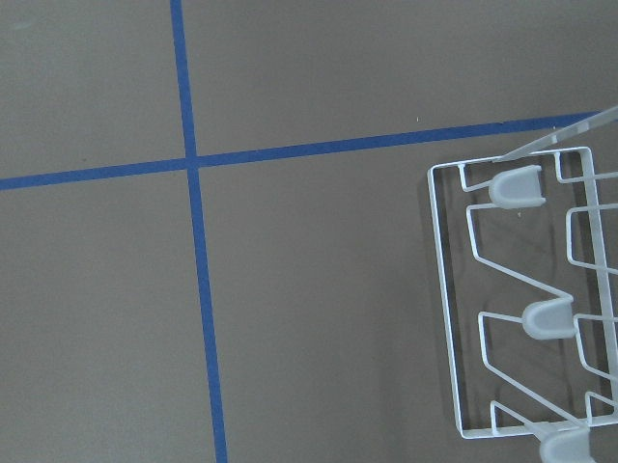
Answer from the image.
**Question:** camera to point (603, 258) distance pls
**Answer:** 37.3 centimetres

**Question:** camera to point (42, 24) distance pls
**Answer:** 40.6 centimetres

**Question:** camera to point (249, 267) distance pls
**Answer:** 39.2 centimetres

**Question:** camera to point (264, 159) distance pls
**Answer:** 39.2 centimetres

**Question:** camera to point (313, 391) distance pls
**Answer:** 38.8 centimetres

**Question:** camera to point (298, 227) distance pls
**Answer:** 39.0 centimetres

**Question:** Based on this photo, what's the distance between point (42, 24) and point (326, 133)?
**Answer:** 27.8 centimetres

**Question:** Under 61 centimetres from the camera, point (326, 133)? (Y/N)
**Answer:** Y

